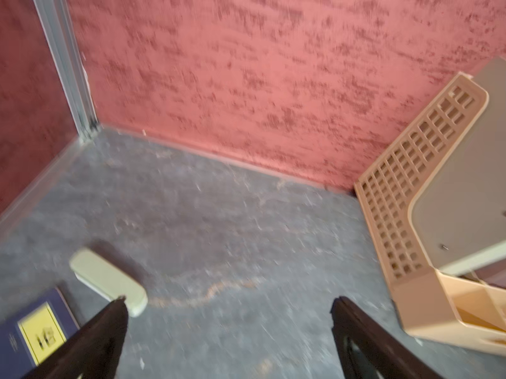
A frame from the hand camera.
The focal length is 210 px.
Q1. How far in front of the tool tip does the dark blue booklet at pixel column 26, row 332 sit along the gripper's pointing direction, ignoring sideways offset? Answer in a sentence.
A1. Only counting the approach direction, the dark blue booklet at pixel column 26, row 332 is forward of the fingertip plane by 8.3 cm.

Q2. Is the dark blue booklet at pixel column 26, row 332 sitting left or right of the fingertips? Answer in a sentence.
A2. Aligning the TCP with the dark blue booklet at pixel column 26, row 332 requires a shift to the left.

